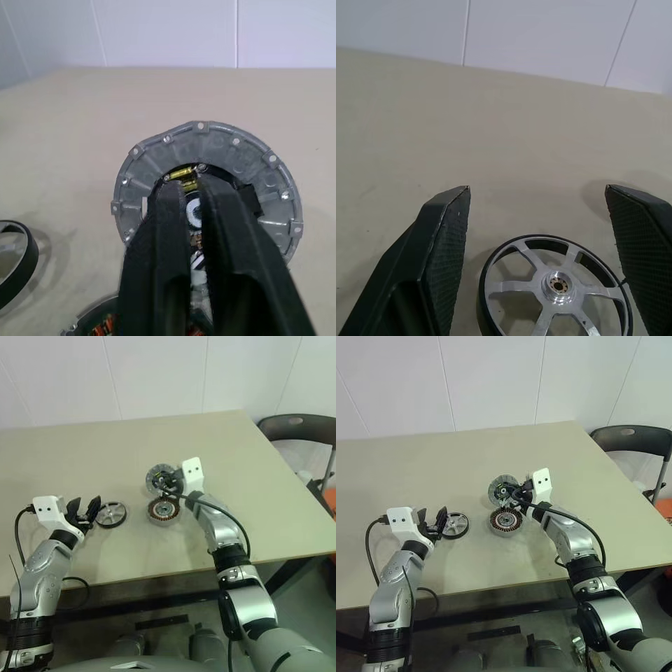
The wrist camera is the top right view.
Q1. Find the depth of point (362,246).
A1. Close to 183 mm.

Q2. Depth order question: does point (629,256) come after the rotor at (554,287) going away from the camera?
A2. No

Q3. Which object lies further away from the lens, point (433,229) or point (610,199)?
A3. Probably point (610,199).

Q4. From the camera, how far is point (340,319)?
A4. That's 144 mm.

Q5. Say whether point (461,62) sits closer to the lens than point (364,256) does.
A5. No

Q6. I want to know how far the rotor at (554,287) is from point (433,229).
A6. 105 mm or so.

